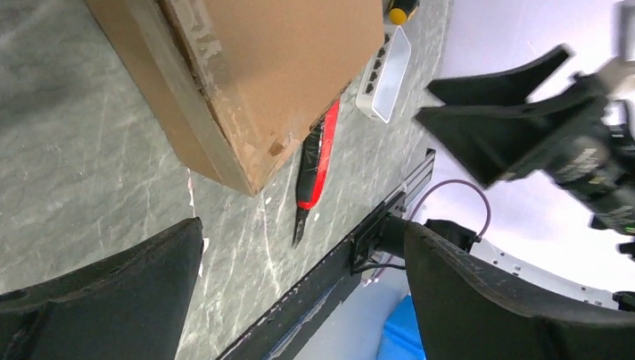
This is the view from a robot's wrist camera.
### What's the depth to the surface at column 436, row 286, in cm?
about 10.6 centimetres

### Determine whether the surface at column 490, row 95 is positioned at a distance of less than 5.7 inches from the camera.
no

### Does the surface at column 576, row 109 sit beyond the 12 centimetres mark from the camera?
yes

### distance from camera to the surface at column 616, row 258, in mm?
about 727 millimetres

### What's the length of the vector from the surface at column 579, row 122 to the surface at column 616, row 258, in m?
about 0.651 metres

